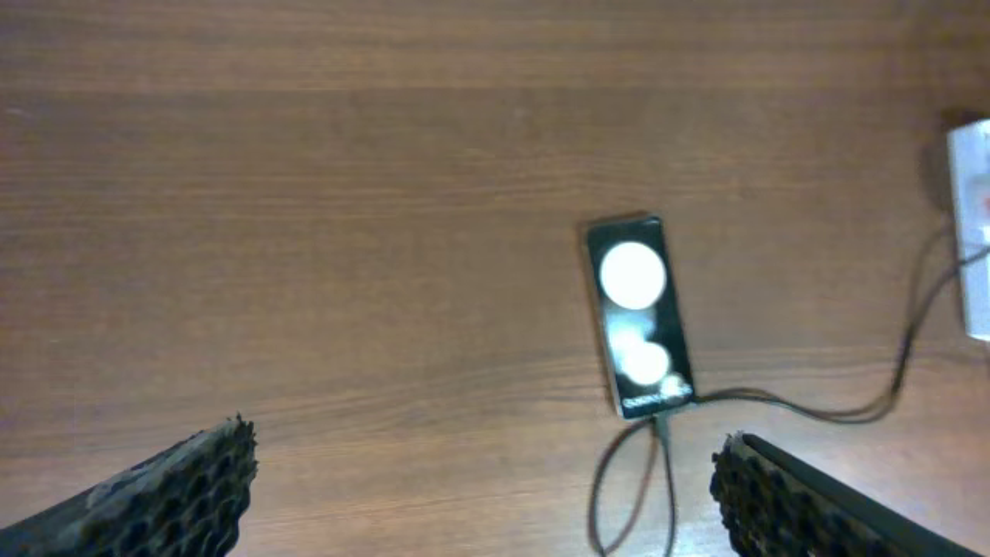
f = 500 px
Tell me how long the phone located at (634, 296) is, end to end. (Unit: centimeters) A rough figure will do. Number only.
16
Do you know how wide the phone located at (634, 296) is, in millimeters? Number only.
71
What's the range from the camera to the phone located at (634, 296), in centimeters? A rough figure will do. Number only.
42
